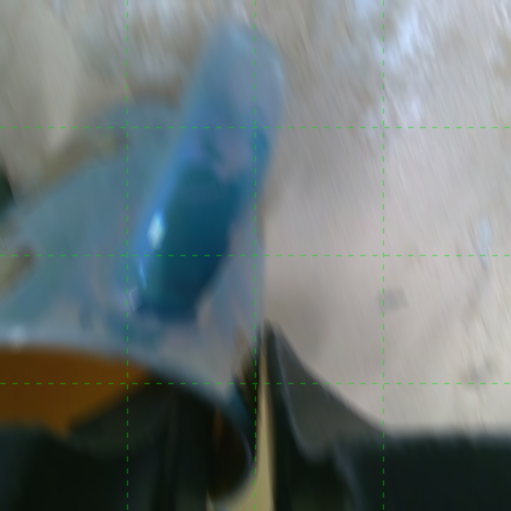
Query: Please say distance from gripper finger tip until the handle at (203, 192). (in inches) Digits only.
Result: 3.0
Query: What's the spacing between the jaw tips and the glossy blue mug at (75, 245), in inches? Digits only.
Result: 2.7
